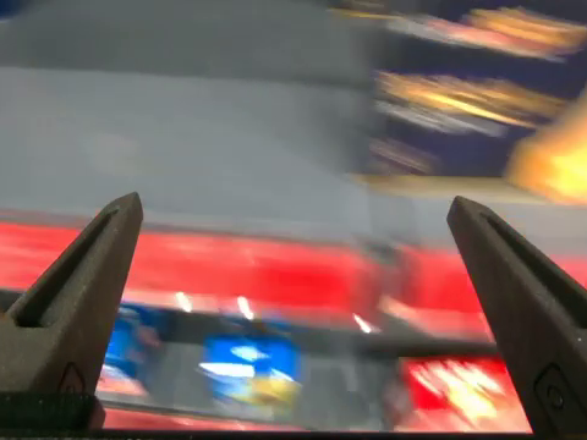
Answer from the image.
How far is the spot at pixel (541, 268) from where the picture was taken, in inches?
~3.7 inches

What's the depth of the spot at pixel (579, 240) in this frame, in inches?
~8.4 inches

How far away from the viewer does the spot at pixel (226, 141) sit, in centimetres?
~25.4 centimetres

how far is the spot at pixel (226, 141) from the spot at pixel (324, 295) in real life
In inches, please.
~4.5 inches

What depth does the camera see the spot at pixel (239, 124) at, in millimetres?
~265 millimetres

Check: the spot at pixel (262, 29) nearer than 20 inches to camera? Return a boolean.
true

